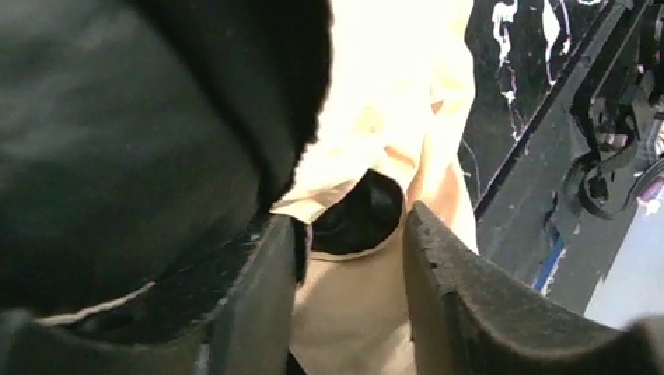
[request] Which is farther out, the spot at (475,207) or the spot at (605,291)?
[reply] the spot at (605,291)
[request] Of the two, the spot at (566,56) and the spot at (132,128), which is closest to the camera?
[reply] the spot at (132,128)
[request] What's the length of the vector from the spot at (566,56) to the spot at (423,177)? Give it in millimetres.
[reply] approx. 152 mm
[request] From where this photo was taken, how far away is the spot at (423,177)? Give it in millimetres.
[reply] approx. 157 mm
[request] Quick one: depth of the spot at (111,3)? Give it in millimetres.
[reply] approx. 112 mm
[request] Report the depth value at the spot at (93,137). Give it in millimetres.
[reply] approx. 114 mm
